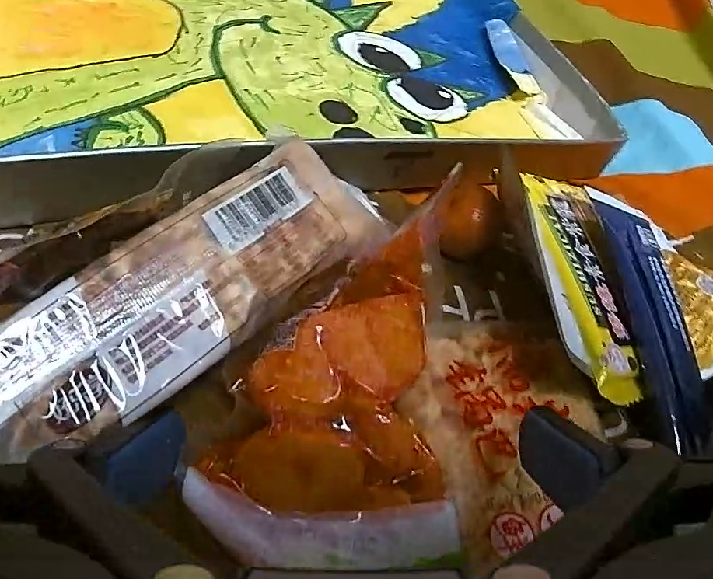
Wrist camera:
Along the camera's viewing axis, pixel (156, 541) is 6.8 cm out.
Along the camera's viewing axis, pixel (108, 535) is 6.8 cm out.
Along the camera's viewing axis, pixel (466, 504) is 15.2 cm out.
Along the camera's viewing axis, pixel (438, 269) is 22.5 cm out.
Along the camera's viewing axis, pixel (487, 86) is 35.0 cm out.
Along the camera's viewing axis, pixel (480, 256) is 24.3 cm out.
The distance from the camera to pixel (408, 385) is 16.3 cm.
